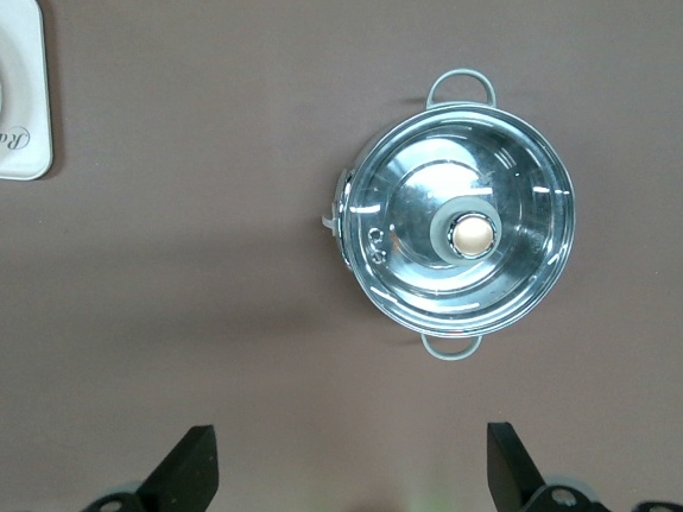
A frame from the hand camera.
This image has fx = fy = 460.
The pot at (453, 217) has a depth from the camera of 43.4 cm.
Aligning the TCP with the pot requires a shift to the right.
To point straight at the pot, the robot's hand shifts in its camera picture up.
